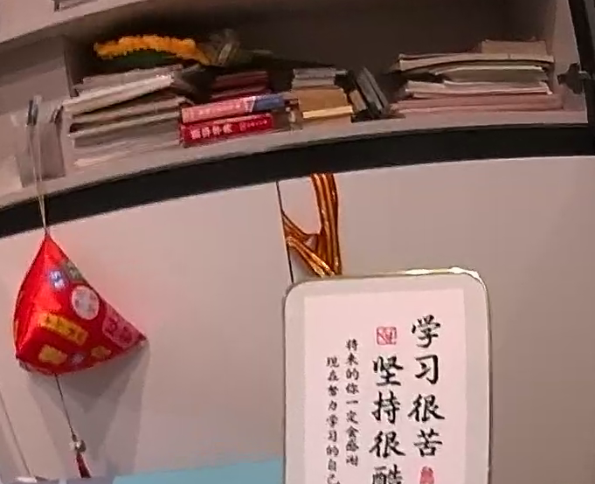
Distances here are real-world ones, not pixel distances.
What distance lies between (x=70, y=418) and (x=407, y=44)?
3.035 feet

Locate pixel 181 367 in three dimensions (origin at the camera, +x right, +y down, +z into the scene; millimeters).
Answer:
(-178, 190, 795)

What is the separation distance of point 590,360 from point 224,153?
0.682 metres

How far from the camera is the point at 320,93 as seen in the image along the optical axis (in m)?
0.847

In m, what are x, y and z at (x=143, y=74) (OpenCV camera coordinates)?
(-0.241, -0.280, 0.825)

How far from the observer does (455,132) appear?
776mm

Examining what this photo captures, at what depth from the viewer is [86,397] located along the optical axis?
802 mm

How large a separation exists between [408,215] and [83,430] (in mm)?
626

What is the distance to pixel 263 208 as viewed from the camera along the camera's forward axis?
2.507 feet

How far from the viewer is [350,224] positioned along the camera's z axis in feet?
2.521

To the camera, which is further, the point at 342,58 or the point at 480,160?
the point at 342,58

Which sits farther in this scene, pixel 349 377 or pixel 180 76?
pixel 180 76

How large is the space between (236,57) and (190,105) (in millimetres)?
140

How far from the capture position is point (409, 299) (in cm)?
48.4

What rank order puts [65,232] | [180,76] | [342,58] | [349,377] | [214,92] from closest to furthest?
[349,377] < [65,232] < [180,76] < [214,92] < [342,58]

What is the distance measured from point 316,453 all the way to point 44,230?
0.531m

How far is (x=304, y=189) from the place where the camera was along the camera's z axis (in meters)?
0.761

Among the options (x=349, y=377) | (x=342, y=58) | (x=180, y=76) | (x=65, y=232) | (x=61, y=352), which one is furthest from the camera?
(x=342, y=58)

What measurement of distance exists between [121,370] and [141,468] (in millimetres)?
183

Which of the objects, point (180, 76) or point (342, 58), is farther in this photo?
point (342, 58)

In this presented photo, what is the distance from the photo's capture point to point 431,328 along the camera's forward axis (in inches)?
18.56

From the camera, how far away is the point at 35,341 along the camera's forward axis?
623 mm

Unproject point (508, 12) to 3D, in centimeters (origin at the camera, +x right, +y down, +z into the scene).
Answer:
(42.6, -48.5, 97.5)
